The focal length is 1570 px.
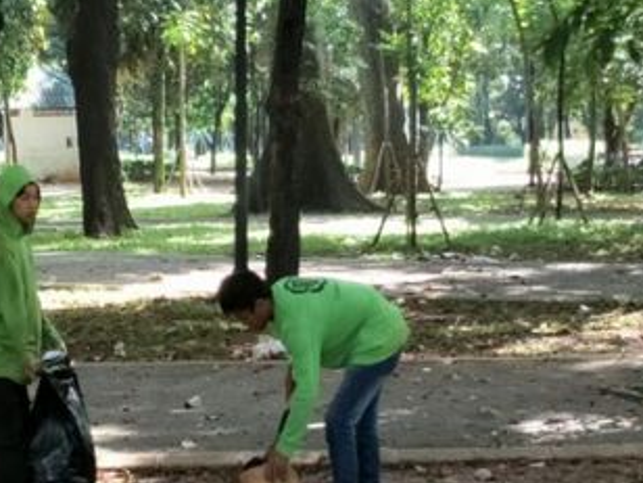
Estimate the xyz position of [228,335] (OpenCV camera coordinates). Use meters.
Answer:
(-0.76, 0.77, 12.73)

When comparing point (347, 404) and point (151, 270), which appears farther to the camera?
point (151, 270)

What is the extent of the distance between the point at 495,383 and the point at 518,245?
481 inches

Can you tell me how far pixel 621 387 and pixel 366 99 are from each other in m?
31.3

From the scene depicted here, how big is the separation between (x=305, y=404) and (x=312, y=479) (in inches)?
64.5

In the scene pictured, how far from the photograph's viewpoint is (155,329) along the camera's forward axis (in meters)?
13.1

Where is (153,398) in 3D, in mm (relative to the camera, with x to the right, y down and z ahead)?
(-1073, 999, 9928)

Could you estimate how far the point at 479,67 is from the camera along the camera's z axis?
66.0 meters

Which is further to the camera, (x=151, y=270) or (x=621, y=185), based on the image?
(x=621, y=185)

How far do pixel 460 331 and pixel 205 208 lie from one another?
24.8 meters

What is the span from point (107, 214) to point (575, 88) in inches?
404

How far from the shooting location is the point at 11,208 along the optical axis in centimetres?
640

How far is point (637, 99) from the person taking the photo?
43561 millimetres

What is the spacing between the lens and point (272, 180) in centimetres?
1267

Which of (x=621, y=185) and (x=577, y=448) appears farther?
(x=621, y=185)

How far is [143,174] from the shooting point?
62714mm

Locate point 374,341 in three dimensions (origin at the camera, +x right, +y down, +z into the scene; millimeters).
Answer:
(219, 414, 6454)

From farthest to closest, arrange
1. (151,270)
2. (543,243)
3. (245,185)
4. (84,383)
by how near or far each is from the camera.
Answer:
(543,243)
(151,270)
(245,185)
(84,383)

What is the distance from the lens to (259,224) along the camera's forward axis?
2987 cm

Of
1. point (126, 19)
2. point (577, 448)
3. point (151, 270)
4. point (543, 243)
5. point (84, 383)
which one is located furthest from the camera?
point (126, 19)

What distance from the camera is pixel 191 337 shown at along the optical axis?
41.4 feet

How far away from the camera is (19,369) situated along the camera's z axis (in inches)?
257

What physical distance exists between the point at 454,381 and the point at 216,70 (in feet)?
140
